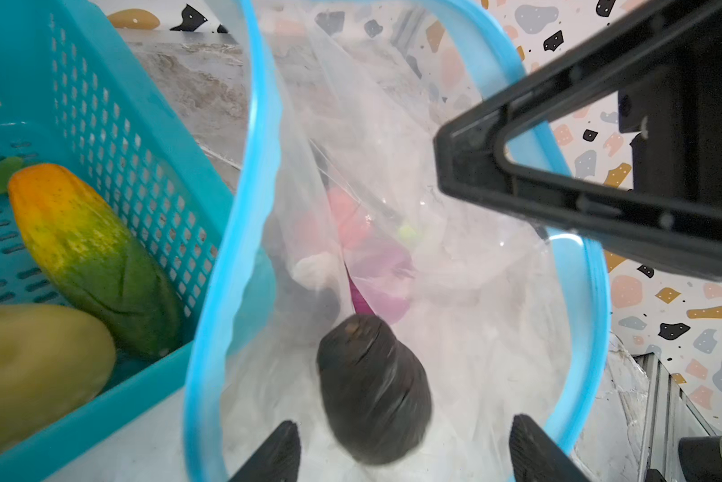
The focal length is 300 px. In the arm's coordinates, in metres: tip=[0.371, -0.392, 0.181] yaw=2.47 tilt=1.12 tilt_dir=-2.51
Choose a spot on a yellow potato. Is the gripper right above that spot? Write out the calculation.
Yellow potato: pixel (45, 346)
Going straight down, the gripper lands at: (288, 464)
Offset right in the picture ≈ -0.130 m
Offset up in the picture ≈ 0.042 m
Picture right, in the arm's axes = (cos(yaw), sin(yaw)) = (cos(2.47), sin(2.47)) = (-0.783, 0.622)
Picture up, in the arm's axes = (-sin(yaw), cos(yaw)) = (-0.622, -0.783)
Move = offset right × picture right + offset up × picture up = -0.130 × (-0.783, 0.622) + 0.042 × (-0.622, -0.783) = (0.076, -0.114) m
New position = tip + move = (0.371, -0.392) + (0.076, -0.114) = (0.447, -0.506) m
Distance to move = √(0.076² + (-0.114)²) = 0.137 m
Lined up (within 0.02 m)? 0.137 ≥ 0.02, so no
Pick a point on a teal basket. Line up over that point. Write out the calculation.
Teal basket: pixel (72, 106)
Going straight down, the gripper lands at: (288, 464)
Offset right in the picture ≈ -0.180 m
Offset up in the picture ≈ 0.179 m
Picture right, in the arm's axes = (cos(yaw), sin(yaw)) = (cos(2.47), sin(2.47)) = (-0.783, 0.622)
Picture up, in the arm's axes = (-sin(yaw), cos(yaw)) = (-0.622, -0.783)
Move = offset right × picture right + offset up × picture up = -0.180 × (-0.783, 0.622) + 0.179 × (-0.622, -0.783) = (0.030, -0.252) m
New position = tip + move = (0.371, -0.392) + (0.030, -0.252) = (0.401, -0.644) m
Distance to move = √(0.030² + (-0.252)²) = 0.254 m
Lined up to begin with (within 0.02 m)? 0.254 ≥ 0.02, so no
